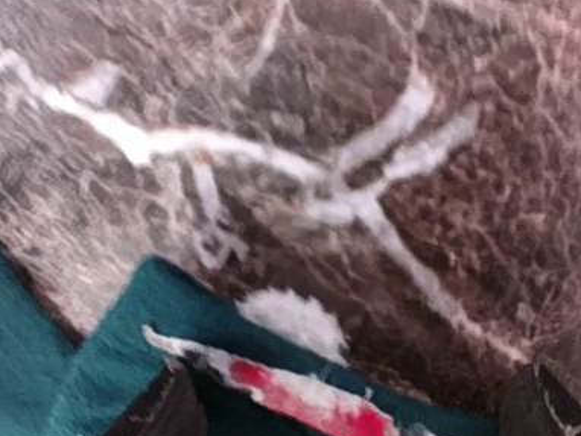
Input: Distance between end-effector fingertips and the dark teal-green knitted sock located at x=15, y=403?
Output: 9.6 centimeters
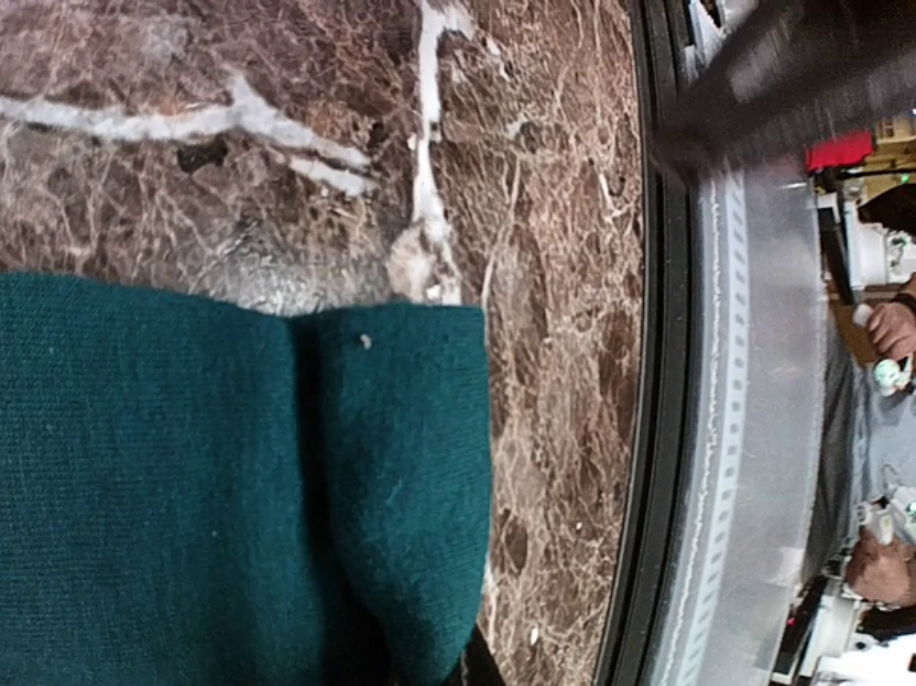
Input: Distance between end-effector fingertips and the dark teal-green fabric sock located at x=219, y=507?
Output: 4.9 centimeters
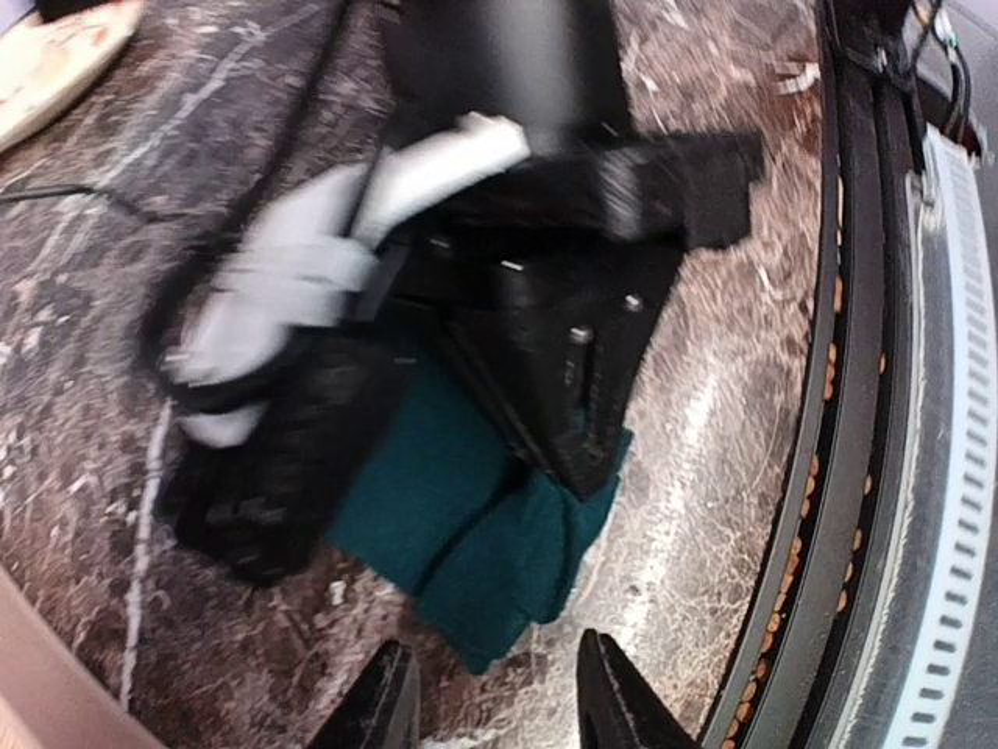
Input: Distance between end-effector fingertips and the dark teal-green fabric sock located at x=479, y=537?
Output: 6.6 centimeters
